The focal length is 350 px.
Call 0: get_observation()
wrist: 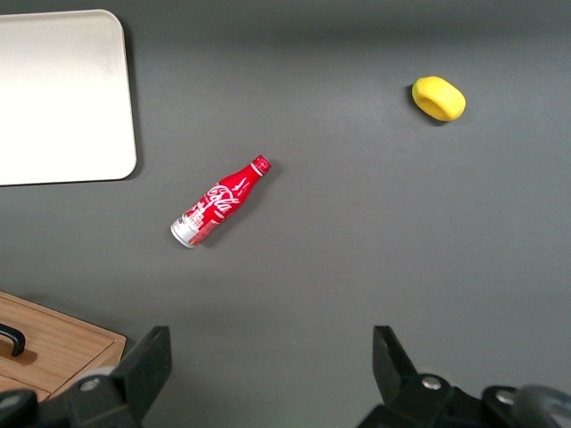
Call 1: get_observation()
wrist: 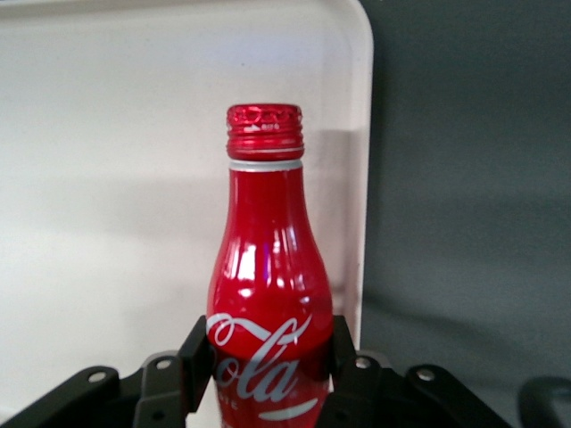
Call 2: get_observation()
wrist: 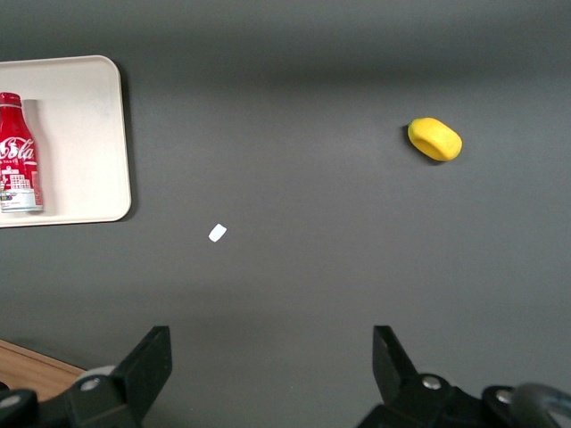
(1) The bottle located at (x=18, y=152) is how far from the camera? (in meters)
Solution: It's about 0.530 metres away.
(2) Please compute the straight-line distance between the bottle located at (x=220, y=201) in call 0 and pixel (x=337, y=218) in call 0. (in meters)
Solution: Approximately 0.197 metres.
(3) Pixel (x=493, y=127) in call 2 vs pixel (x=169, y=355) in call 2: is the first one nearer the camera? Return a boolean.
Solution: False
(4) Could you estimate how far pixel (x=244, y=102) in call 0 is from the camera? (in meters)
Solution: Estimated at 0.565 metres.
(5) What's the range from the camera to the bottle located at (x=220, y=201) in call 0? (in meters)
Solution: Its depth is about 0.525 metres.
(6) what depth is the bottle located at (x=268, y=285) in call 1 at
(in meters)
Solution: 0.112 metres or so.
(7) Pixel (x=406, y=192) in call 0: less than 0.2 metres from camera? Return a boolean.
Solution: False
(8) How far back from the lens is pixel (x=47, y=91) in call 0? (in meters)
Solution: It's 0.567 metres away.
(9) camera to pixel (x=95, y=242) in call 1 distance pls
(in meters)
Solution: 0.210 metres.
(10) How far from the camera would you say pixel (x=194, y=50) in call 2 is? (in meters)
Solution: About 0.556 metres.
